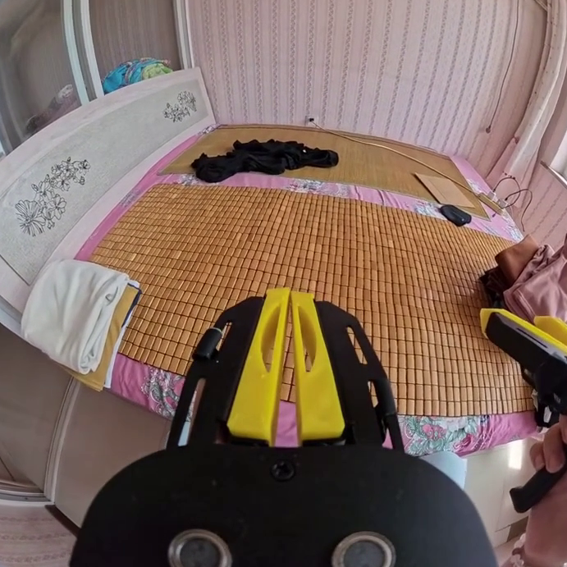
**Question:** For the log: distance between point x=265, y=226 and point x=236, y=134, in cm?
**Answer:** about 138.9 cm

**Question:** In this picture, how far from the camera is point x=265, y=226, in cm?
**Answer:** about 103.3 cm

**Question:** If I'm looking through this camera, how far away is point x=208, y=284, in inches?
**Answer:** about 33.0 in

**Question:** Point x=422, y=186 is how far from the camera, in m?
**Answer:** about 1.327 m

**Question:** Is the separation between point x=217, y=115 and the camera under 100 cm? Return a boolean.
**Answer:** false

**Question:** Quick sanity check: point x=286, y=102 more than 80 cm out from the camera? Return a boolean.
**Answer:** true

